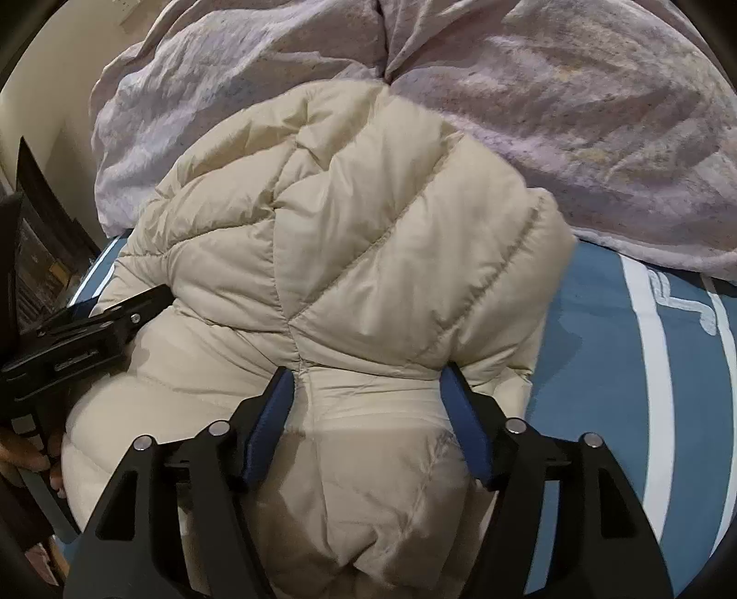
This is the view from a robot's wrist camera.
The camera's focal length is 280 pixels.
* **far object the surface at <410, 155> vs the surface at <517, 431>:** The surface at <410, 155>.
* **the surface at <371, 151> distance to camera:** 3.7 inches.
* **the surface at <459, 192>/the surface at <493, 448> closer to camera:** The surface at <493, 448>.
* **Euclidean the surface at <493, 448>–the surface at <517, 431>:** 0.4 inches.
* **the surface at <319, 497> distance from lens:** 3.1 inches.
